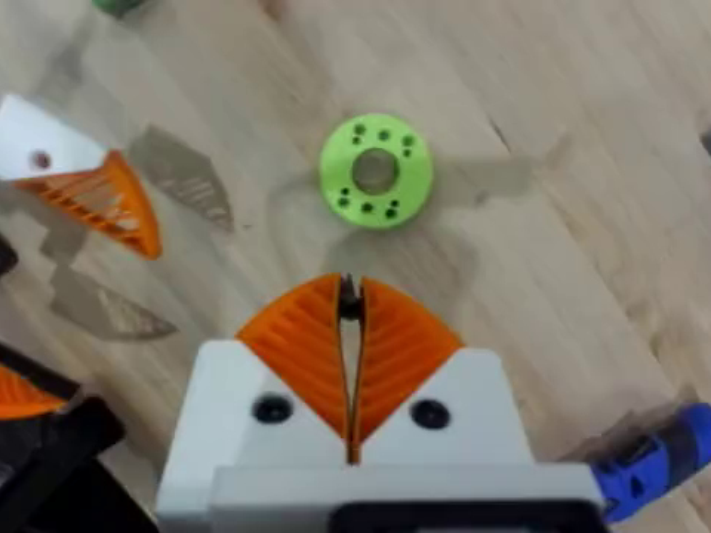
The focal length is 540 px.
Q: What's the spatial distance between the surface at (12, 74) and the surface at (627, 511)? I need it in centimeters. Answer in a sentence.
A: From the surface at (12, 74) to the surface at (627, 511) it is 62.0cm.
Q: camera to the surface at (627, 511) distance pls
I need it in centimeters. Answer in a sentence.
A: Looking through the camera, the surface at (627, 511) is about 46.7cm away.
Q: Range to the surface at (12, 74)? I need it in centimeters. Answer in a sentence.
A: From the viewpoint of this photo, the surface at (12, 74) is 42.0cm away.
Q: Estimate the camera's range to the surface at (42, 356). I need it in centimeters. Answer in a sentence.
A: The camera's distance to the surface at (42, 356) comes out to 47.3cm.
